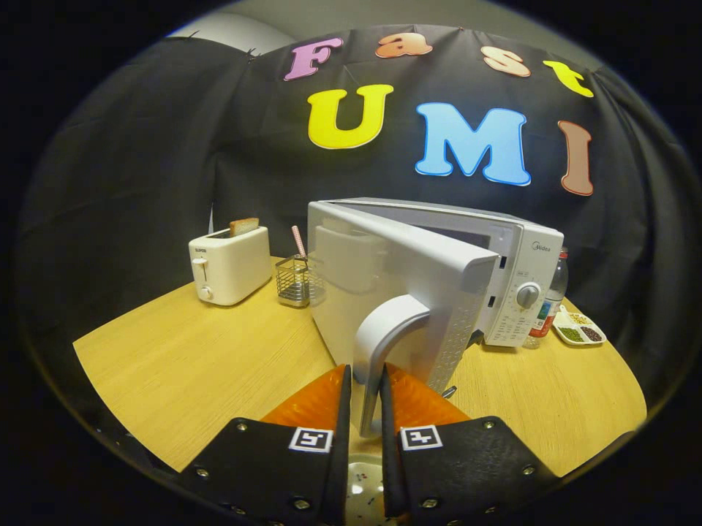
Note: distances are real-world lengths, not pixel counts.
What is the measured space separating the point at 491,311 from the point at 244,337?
0.429m

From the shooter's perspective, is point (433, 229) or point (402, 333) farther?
point (433, 229)

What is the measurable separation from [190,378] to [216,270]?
0.254 meters

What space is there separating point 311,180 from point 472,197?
522 mm

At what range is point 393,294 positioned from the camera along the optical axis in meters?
0.152

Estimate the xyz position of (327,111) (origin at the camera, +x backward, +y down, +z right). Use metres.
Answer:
(-0.684, -0.617, -0.094)

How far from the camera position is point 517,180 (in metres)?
0.525

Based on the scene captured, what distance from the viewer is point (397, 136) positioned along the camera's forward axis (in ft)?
2.091

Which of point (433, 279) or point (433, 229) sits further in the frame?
point (433, 229)

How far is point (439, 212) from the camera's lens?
0.316m

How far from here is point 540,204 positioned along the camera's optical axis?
20.20 inches

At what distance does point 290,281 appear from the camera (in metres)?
0.562

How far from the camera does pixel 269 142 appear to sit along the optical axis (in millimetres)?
774

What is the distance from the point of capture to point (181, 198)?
28.87 inches

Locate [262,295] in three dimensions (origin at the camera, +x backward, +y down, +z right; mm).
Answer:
(-552, 89, -217)

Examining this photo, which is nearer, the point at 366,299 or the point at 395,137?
the point at 366,299

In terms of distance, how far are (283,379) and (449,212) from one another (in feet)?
1.169

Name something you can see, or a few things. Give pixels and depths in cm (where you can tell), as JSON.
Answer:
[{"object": "plate", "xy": [363, 489]}, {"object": "door handle", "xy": [382, 343], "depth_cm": 11.5}, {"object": "microwave", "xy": [520, 270], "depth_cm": 28.2}]
